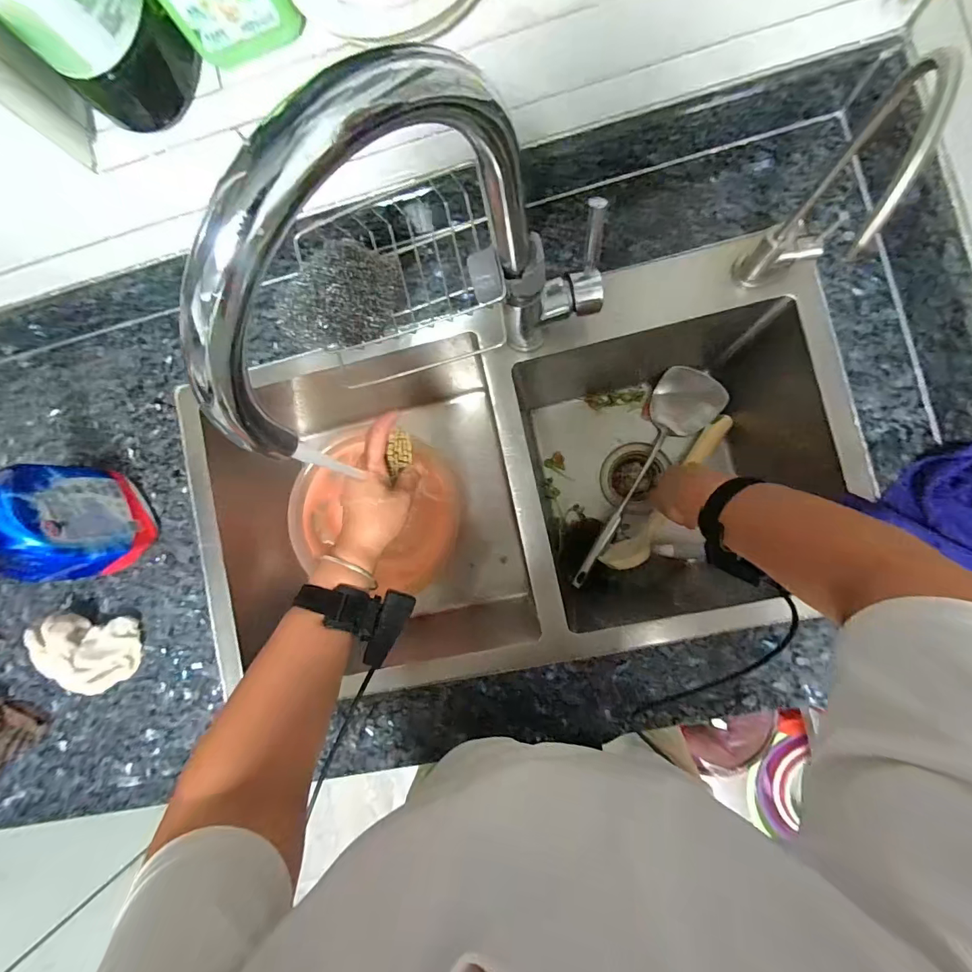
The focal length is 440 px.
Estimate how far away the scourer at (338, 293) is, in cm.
38.1
